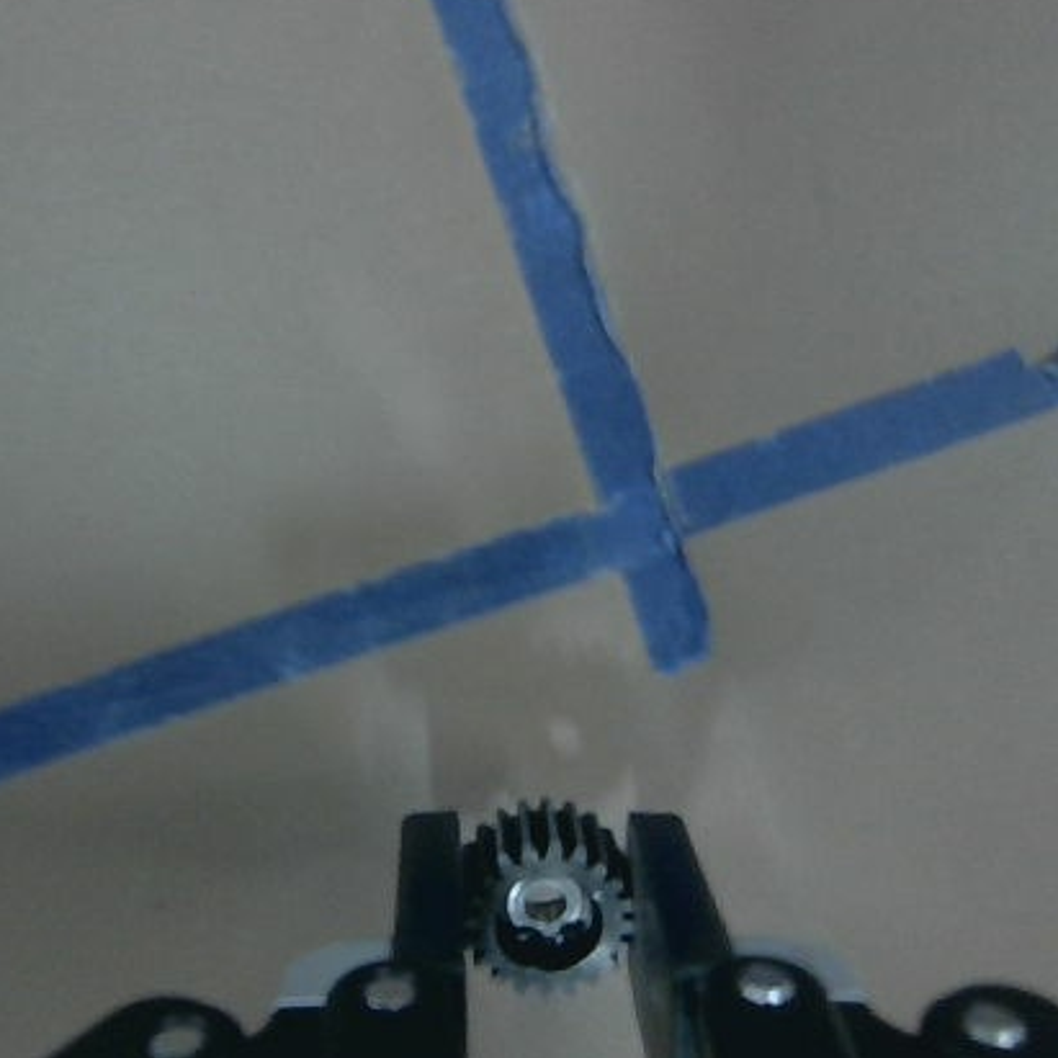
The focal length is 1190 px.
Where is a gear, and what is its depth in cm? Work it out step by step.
Pixel: (549, 868)
Edge pixels: (475, 900), (626, 890)
Size in the image = sqrt((626 - 475)**2 + (900 - 890)**2) = 151 px
Real size ~ 1.7 cm
Depth = focal length * real size / size in the image = 1190 * 1.7 / 151 = 13.4 cm
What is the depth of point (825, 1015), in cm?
10.5
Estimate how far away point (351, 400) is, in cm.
15.7
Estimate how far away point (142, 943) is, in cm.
17.4
